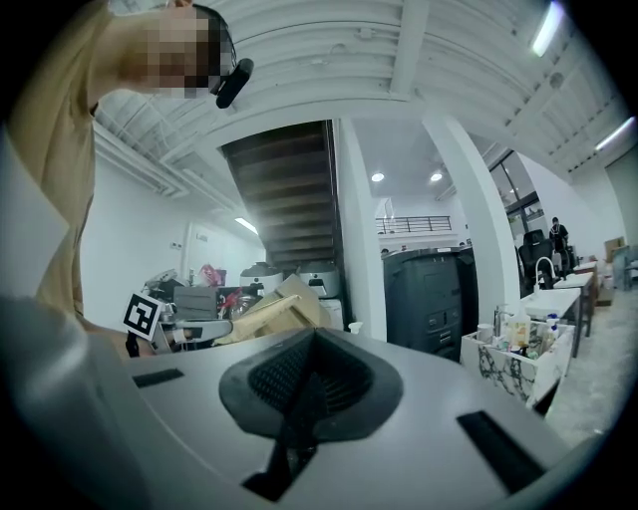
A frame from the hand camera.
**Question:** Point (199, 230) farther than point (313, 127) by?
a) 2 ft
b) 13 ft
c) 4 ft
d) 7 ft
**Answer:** c

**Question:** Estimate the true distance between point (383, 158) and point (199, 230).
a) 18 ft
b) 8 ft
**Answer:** a

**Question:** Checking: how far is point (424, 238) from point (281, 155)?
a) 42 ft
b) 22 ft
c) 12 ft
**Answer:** b

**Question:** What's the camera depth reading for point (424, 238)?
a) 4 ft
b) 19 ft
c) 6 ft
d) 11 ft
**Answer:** b

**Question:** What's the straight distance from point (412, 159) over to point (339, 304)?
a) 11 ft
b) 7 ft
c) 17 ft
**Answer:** c

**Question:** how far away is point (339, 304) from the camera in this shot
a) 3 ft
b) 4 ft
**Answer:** b

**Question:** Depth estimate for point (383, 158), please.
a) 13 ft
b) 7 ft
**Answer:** a

